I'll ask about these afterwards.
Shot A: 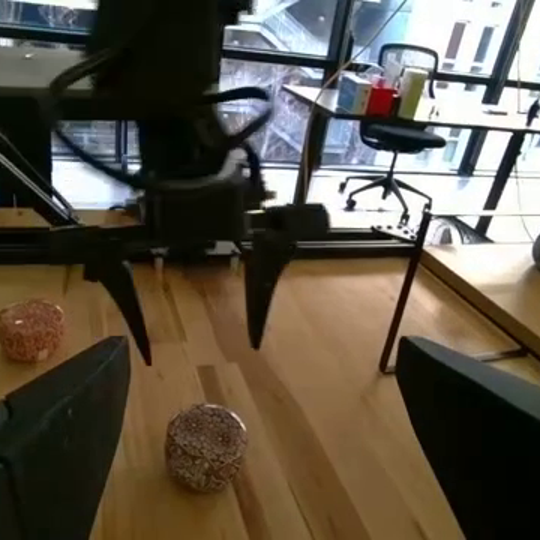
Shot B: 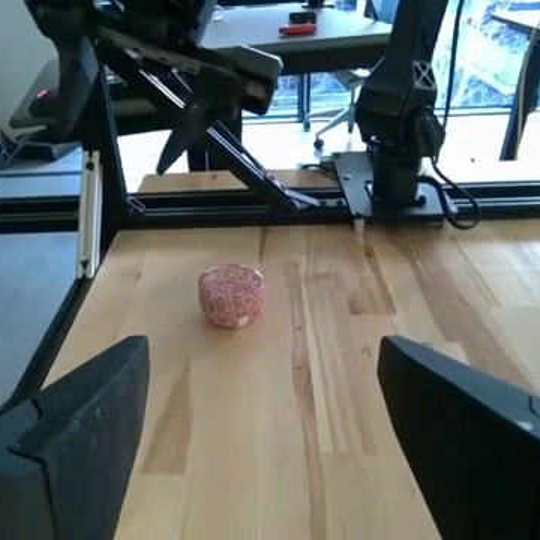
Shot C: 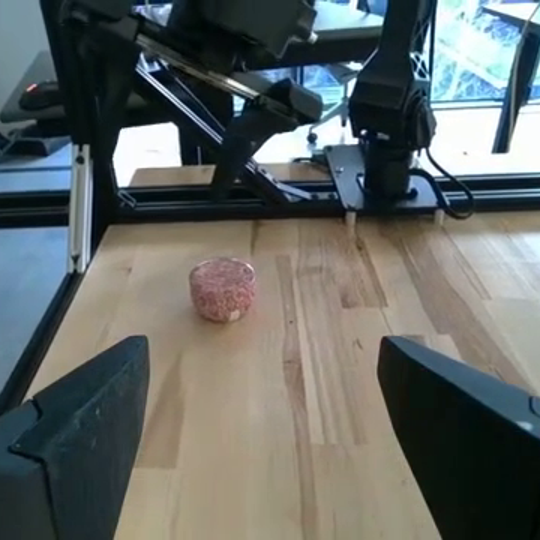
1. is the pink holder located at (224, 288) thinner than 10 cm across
Yes
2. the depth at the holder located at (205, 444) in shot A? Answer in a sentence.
The distance from the camera to the holder located at (205, 444) in shot A is 35.6 cm.
